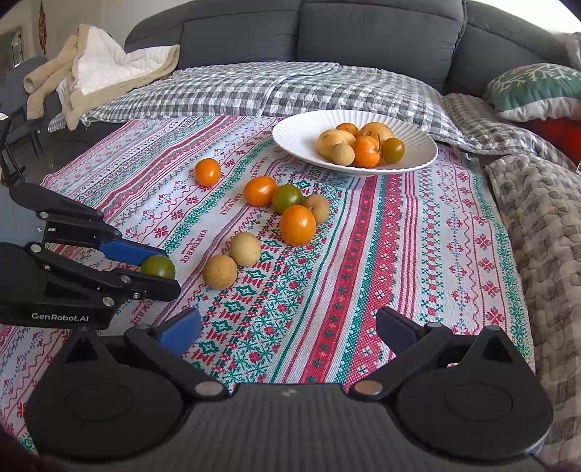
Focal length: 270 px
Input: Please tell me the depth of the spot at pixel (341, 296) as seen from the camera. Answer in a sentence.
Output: The z-distance from the camera to the spot at pixel (341, 296) is 0.190 m.
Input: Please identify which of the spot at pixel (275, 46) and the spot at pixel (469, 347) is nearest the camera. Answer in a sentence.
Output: Checking the spot at pixel (275, 46) against the spot at pixel (469, 347), the one with less depth is the spot at pixel (469, 347).
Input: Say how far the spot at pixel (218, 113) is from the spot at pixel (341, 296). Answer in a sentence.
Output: The vector from the spot at pixel (218, 113) to the spot at pixel (341, 296) has a length of 0.473 m.
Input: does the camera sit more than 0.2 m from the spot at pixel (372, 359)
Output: Nope.
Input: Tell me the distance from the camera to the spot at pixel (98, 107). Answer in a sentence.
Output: The z-distance from the camera to the spot at pixel (98, 107) is 0.721 m.
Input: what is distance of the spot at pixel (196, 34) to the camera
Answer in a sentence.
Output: The depth of the spot at pixel (196, 34) is 0.899 m.
